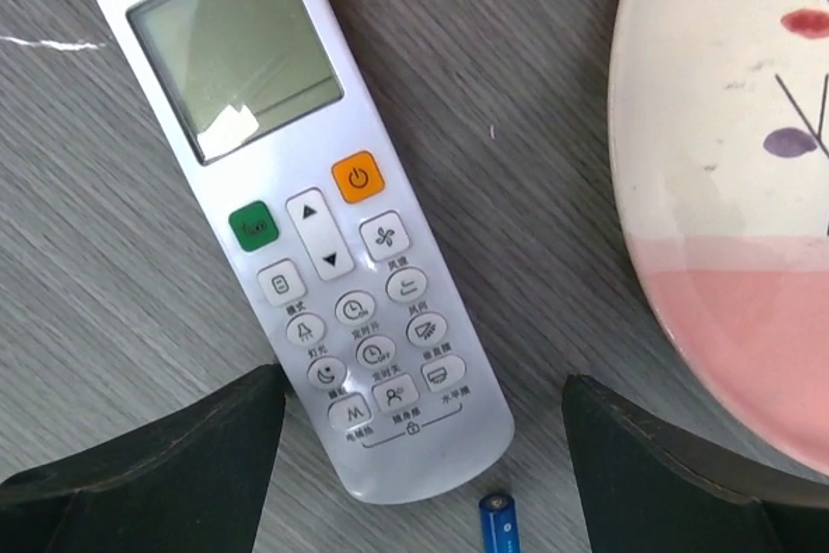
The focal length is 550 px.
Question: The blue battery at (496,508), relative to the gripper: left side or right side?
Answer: right

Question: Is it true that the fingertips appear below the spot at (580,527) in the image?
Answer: no

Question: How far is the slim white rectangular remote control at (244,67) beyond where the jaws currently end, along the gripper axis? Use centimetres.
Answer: 3.4 cm

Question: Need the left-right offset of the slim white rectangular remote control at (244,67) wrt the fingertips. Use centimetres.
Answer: 3.8 cm to the left

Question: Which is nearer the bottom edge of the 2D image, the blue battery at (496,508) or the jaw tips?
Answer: the blue battery at (496,508)

